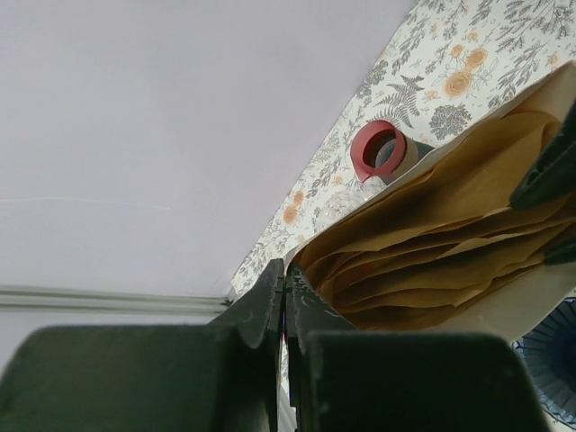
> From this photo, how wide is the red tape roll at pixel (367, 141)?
Roughly 7.5 cm.
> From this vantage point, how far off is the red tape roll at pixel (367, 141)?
It's 47.7 cm away.
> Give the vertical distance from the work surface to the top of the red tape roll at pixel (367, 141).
It reaches 13.0 cm.
